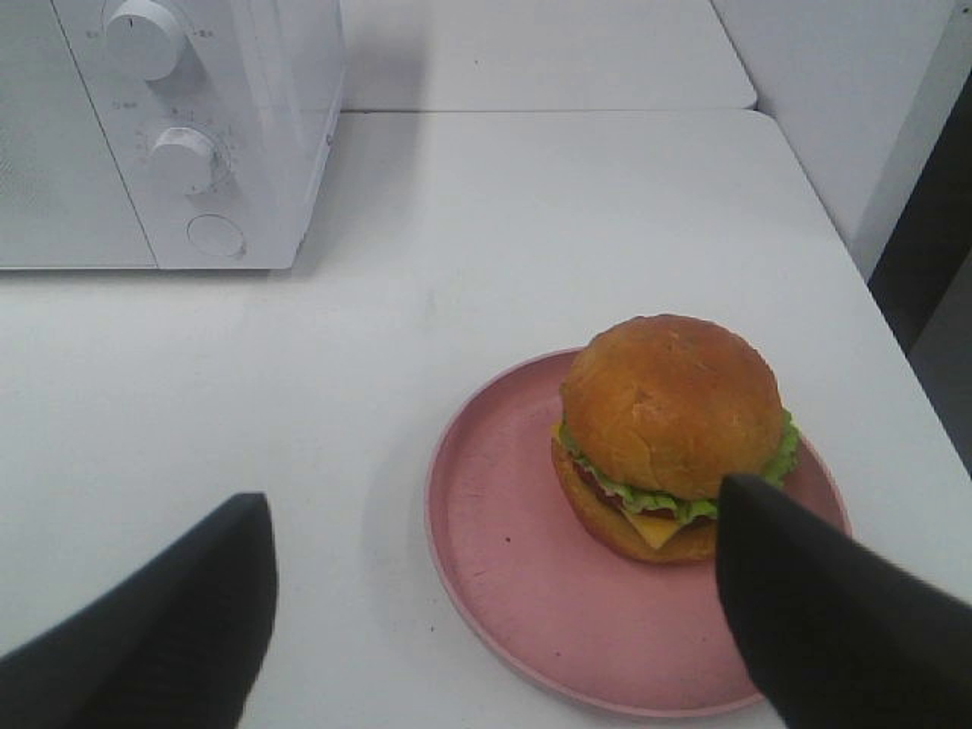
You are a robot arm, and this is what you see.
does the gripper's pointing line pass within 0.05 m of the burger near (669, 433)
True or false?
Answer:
false
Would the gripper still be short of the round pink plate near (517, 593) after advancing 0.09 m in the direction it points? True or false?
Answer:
true
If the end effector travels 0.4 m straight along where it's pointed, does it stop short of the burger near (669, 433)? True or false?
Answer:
false
